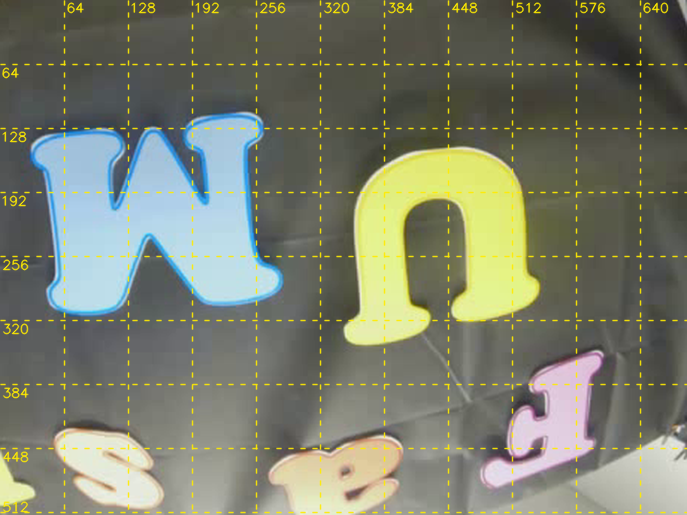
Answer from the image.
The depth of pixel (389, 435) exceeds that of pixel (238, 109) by 19.4 cm.
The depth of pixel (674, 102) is 81.6 cm.
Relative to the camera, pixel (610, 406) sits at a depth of 97.3 cm.
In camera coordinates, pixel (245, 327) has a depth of 76.5 cm.
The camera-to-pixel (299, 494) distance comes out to 86.9 cm.
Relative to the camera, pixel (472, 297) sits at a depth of 81.8 cm.
